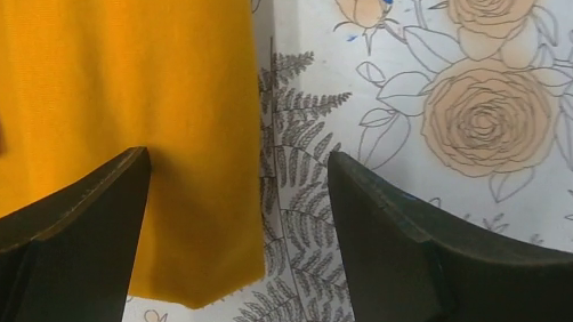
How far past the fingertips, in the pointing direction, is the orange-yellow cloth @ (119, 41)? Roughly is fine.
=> Moving straight along its axis, the tool tip reaches the level of the orange-yellow cloth @ (119, 41) after 0.03 meters.
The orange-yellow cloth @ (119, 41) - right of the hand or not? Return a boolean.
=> false
